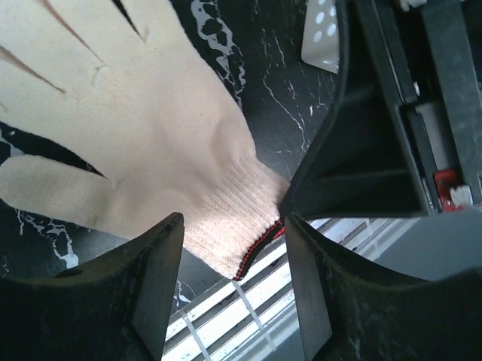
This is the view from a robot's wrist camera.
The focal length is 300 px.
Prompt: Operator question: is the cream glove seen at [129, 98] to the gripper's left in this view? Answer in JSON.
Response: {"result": true}

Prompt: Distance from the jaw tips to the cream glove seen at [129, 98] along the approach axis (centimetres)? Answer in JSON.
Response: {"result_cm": 8}

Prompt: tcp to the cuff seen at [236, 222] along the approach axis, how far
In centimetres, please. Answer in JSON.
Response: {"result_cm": 2}

